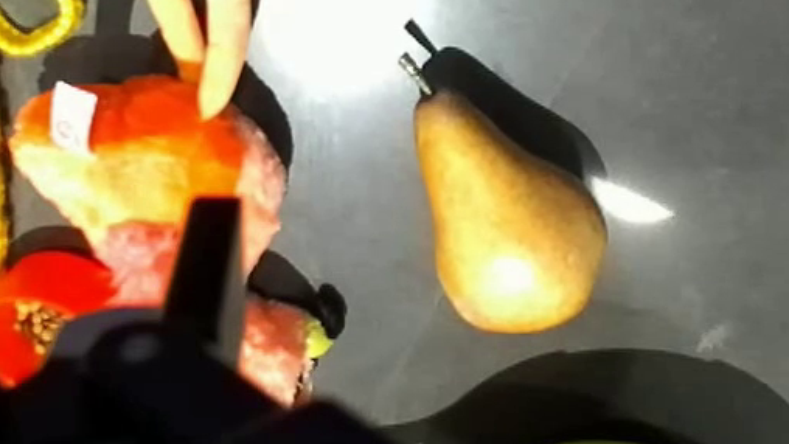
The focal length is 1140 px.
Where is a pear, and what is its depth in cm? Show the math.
Location: (521, 228)
Opposite edges: (430, 201), (573, 177)
Size in the image = sqrt((573 - 430)^2 + (201 - 177)^2) = 145 px
Physical size: about 5.6 cm
Depth = focal length * physical size / size in the image = 1140 * 5.6 / 145 = 44.0 cm
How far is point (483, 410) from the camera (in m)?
0.520
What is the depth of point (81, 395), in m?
0.112
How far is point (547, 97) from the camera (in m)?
0.464
